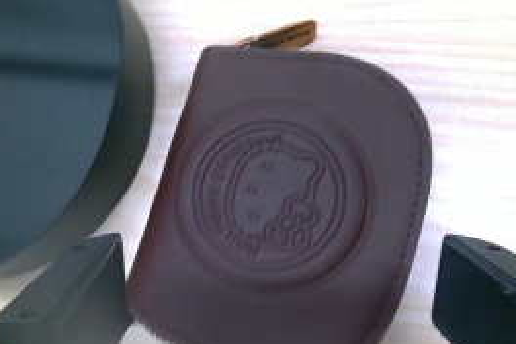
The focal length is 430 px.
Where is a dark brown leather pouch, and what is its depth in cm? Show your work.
Position in the image: (272, 264)
Opposite edges: (164, 173), (414, 253)
Size in the image = √((414 − 164)² + (253 − 173)²) = 262 px
Actual size ≈ 8.2 cm
Distance = focal length × actual size / size in the image = 430 × 8.2 / 262 = 13.5 cm
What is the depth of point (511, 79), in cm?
15.0
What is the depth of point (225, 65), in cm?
14.0
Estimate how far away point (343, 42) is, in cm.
16.0
